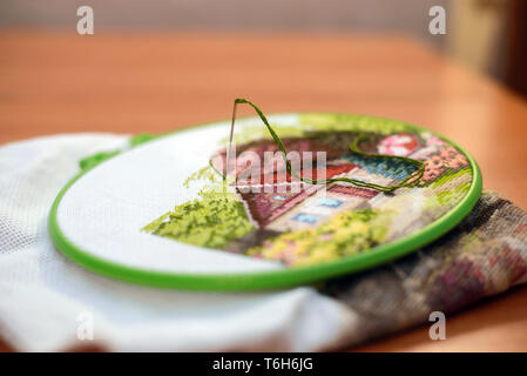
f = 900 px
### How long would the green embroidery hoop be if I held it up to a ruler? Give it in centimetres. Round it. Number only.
18

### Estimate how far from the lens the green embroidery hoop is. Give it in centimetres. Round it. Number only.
41

